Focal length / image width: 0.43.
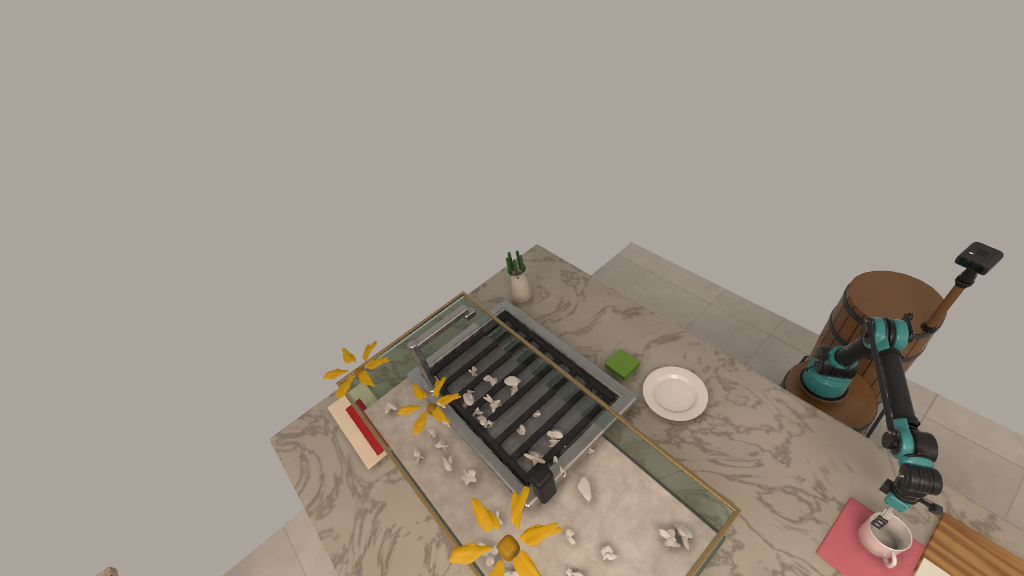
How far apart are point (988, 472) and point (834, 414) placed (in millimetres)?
1230

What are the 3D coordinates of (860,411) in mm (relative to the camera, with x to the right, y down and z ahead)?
(1526, 541, 1999)

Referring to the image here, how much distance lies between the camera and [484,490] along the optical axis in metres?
1.76

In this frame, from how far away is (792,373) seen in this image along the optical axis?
2172 millimetres

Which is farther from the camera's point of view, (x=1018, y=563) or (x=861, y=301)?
(x=861, y=301)

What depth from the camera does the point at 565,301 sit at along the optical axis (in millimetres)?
2399

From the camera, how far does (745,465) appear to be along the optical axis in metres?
1.69

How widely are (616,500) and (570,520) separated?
0.18 meters

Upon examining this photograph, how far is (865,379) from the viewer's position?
2.19 meters

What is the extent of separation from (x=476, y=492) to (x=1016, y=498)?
2.75 metres

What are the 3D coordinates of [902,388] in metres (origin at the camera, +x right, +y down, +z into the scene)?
(1.211, 0.312, 1.415)

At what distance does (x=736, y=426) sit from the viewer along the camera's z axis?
1.80 meters

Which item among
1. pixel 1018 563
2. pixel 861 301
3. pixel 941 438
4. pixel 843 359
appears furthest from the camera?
pixel 941 438

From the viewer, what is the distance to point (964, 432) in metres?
2.55

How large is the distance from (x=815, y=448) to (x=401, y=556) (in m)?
1.58

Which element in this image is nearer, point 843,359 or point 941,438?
point 843,359

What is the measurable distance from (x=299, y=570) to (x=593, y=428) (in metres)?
2.04

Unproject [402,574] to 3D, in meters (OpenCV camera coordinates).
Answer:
(-0.390, 1.021, 1.627)

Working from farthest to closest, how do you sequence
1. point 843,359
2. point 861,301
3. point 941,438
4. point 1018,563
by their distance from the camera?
point 941,438 → point 861,301 → point 843,359 → point 1018,563

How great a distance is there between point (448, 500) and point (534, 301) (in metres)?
1.07

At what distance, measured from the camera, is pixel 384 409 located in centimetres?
208.5

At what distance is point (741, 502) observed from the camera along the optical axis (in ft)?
5.29

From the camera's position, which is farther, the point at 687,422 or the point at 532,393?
the point at 532,393
